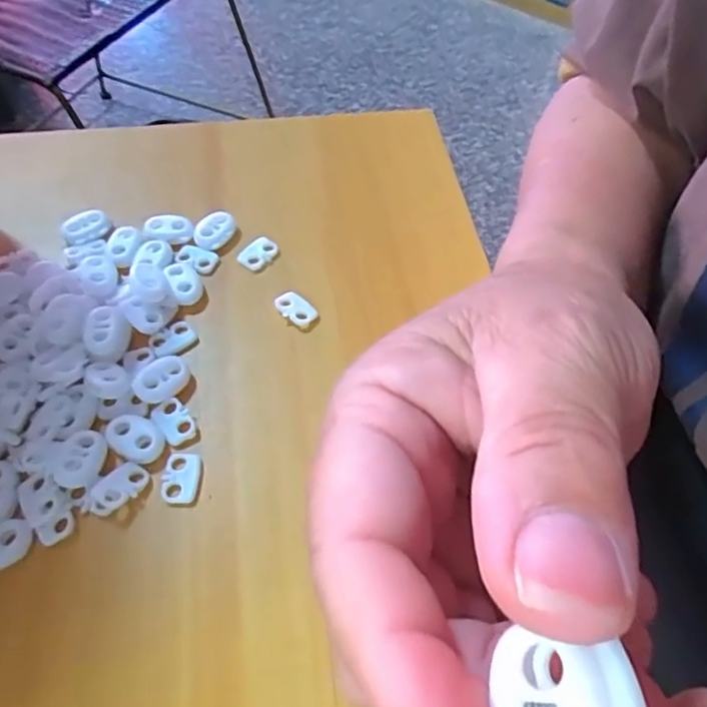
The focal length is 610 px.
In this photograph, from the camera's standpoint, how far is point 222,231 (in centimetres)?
28.0

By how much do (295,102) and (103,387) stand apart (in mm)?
1204

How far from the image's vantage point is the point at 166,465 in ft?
0.715

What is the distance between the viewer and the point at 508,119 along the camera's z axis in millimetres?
1248

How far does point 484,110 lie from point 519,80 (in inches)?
5.91

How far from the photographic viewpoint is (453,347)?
0.411ft

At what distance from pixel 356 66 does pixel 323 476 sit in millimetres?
1423

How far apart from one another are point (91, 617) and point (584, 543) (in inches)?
6.74

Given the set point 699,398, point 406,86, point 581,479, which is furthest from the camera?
point 406,86

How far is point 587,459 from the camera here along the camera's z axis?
89 millimetres

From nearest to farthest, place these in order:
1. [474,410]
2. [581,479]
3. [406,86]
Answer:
[581,479], [474,410], [406,86]

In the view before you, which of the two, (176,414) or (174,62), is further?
(174,62)

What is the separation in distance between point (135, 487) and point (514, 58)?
4.761 ft

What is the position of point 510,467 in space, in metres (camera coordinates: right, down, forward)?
(0.023, 0.017, 0.091)

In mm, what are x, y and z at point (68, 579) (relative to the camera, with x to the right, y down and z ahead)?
(-92, 73, 198)

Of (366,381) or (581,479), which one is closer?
(581,479)

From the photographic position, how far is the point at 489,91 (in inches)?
51.14

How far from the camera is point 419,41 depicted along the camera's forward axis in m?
1.439

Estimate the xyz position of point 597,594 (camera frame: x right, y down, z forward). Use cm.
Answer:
(2.9, 2.9, 7.4)

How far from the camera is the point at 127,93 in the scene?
1.265 metres

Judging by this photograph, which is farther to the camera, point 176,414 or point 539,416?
point 176,414

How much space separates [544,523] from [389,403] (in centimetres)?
4.1

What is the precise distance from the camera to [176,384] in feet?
0.762
